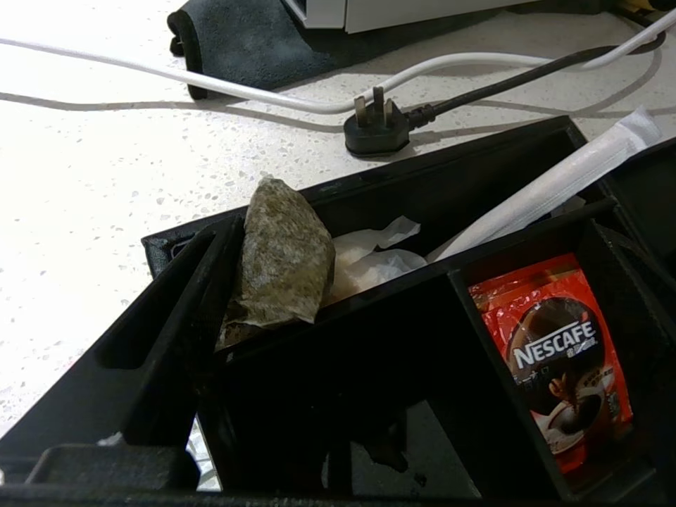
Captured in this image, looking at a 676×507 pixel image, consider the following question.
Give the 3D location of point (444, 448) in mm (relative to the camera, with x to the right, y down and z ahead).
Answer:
(43, 78, 178)

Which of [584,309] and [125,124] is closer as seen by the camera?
[584,309]

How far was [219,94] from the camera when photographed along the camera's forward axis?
303 mm

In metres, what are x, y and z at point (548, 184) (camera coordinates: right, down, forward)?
(0.082, -0.027, 0.169)

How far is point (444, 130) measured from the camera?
0.999 ft

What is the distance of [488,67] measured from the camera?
1.130ft

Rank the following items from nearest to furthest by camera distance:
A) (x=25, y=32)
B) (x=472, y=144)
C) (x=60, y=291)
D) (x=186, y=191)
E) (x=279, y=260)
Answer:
1. (x=279, y=260)
2. (x=472, y=144)
3. (x=60, y=291)
4. (x=186, y=191)
5. (x=25, y=32)

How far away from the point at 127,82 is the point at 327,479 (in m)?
0.27

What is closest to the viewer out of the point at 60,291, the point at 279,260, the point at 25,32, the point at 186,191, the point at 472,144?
the point at 279,260

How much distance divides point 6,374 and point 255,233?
6.07 inches

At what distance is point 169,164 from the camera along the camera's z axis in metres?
0.27

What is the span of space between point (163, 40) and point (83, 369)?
32.1 cm

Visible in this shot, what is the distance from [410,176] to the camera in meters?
0.15

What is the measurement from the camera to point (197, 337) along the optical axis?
3.48 inches

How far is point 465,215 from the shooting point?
7.12 inches

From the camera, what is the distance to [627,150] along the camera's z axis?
0.526ft

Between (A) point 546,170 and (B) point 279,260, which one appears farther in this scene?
(A) point 546,170

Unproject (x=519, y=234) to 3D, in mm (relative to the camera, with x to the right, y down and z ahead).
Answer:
(63, -6, 151)

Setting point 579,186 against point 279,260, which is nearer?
point 279,260

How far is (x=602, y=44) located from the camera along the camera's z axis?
1.275ft

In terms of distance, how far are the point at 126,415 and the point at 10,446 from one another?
14 millimetres

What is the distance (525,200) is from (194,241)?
5.01 inches

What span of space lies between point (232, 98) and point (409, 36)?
15.4 centimetres
